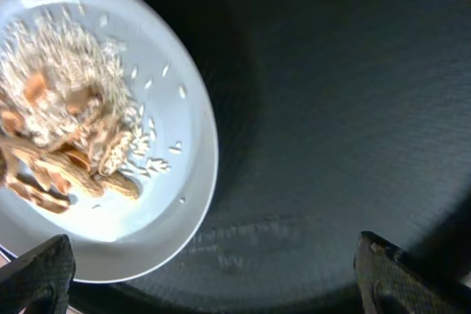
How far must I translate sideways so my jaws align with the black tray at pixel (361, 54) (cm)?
7.1 centimeters to the right.

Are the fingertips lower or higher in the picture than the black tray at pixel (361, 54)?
Lower.

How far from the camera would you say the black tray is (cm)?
15.6 centimeters.

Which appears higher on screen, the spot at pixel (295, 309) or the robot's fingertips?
The robot's fingertips.

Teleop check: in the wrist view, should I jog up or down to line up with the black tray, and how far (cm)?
4.0 centimeters up.

